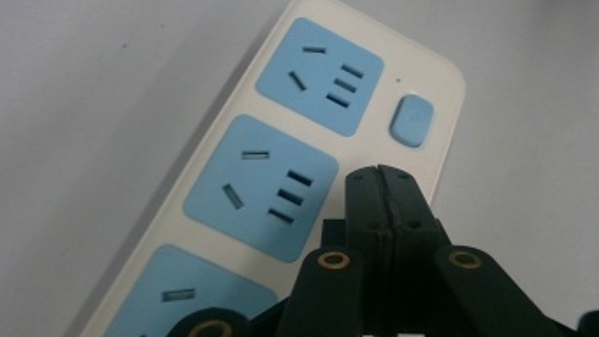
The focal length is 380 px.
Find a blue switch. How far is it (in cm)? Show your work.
Location: (411, 120)
Edge pixels: (396, 114), (430, 128)
Size in pixels = sqrt((430 - 396)^2 + (128 - 114)^2) = 37 px
True size: about 1.3 cm
Distance from the camera = focal length * true size / size in pixels = 380 * 1.3 / 37 = 13.4 cm
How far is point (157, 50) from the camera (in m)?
0.146
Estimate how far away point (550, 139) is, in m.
0.178
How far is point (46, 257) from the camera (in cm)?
11.7
